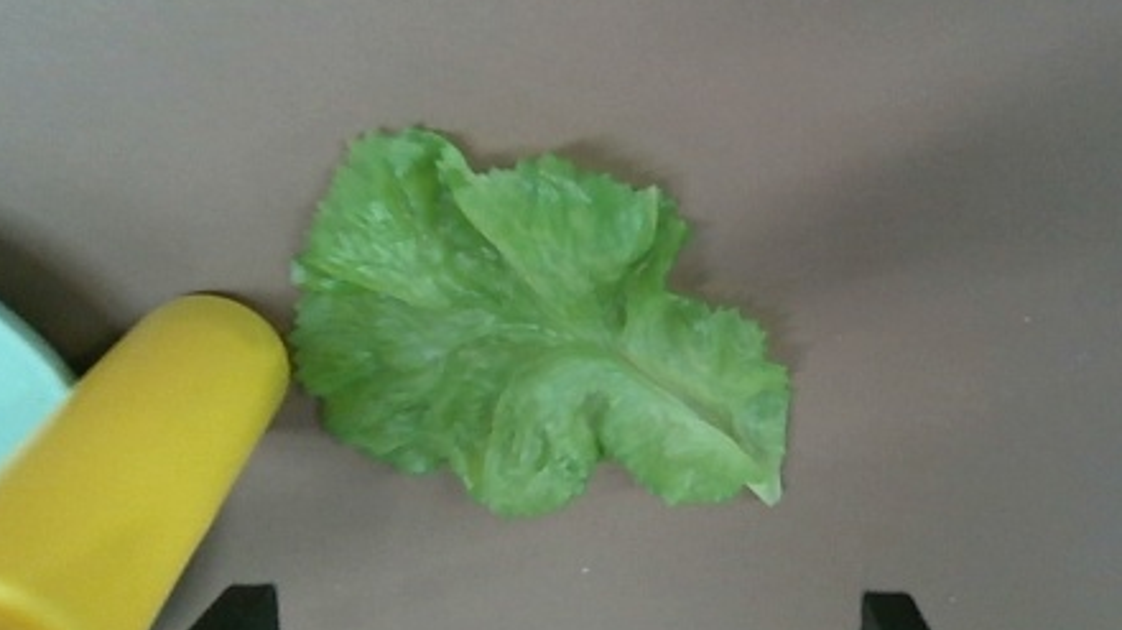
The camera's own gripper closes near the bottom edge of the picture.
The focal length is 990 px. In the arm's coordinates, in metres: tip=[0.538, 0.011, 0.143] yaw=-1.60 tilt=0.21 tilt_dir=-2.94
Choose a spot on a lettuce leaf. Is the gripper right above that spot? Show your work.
Lettuce leaf: pixel (493, 332)
Going straight down, the gripper lands at: (579, 311)
Offset right in the image ≈ -0.026 m
Offset up in the image ≈ -0.008 m
Image right, in the arm's axes = (cos(yaw), sin(yaw)) = (cos(-1.60), sin(-1.60)) = (-0.029, -1.000)
Image up, in the arm's axes = (-sin(yaw), cos(yaw)) = (1.000, -0.029)
Move = offset right * image right + offset up * image up = -0.026 * (-0.029, -1.000) + (-0.008) * (1.000, -0.029) = (-0.007, 0.026) m
Goal = tip + move = (0.538, 0.011) + (-0.007, 0.026) = (0.531, 0.037) m
Length of the move = sqrt((-0.007)^2 + 0.026^2) = 0.027 m
Lined up (within 0.02 m)? 0.027 >= 0.02, so no
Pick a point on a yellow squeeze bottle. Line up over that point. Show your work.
Yellow squeeze bottle: pixel (16, 618)
Going straight down, the gripper lands at: (579, 311)
Offset right in the image ≈ -0.098 m
Offset up in the image ≈ -0.004 m
Image right, in the arm's axes = (cos(yaw), sin(yaw)) = (cos(-1.60), sin(-1.60)) = (-0.029, -1.000)
Image up, in the arm's axes = (-sin(yaw), cos(yaw)) = (1.000, -0.029)
Move = offset right * image right + offset up * image up = -0.098 * (-0.029, -1.000) + (-0.004) * (1.000, -0.029) = (-0.001, 0.098) m
Goal = tip + move = (0.538, 0.011) + (-0.001, 0.098) = (0.537, 0.109) m
Length of the move = sqrt((-0.001)^2 + 0.098^2) = 0.098 m
Lined up before the move (within 0.02 m)? 0.098 >= 0.02, so no
